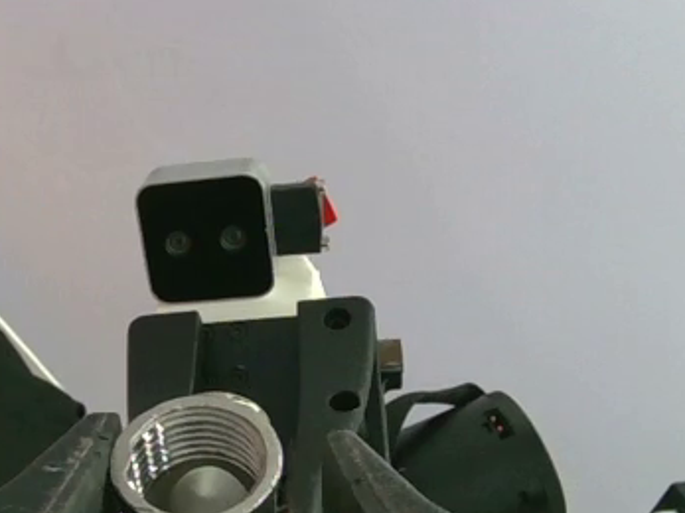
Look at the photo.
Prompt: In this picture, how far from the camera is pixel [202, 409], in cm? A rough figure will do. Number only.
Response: 13

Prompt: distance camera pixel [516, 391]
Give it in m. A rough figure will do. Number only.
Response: 0.79

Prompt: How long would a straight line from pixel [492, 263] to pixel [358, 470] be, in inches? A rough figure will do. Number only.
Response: 27

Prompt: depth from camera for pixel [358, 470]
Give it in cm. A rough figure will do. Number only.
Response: 12

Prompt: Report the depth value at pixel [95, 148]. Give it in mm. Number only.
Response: 803

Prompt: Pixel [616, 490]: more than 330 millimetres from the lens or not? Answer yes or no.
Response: yes

